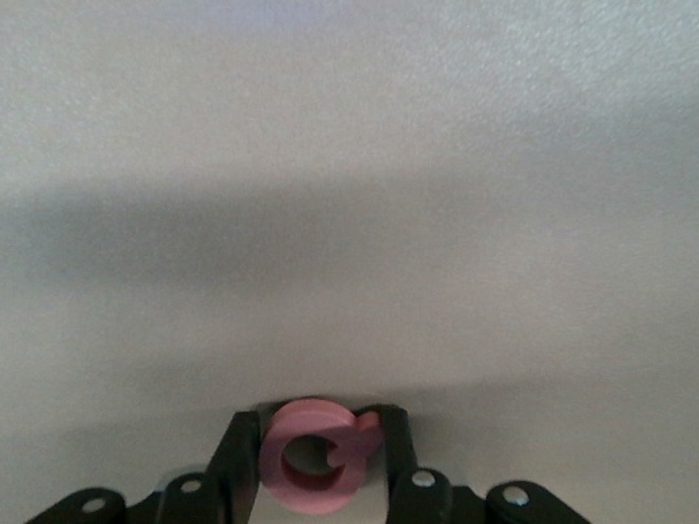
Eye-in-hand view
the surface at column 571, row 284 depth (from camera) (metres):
0.146
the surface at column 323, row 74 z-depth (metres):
0.136
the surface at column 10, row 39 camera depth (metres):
0.138
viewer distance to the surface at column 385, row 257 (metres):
0.147
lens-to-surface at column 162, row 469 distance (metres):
0.167
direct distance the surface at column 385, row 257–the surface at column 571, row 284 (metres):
0.053
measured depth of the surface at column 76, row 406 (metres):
0.164
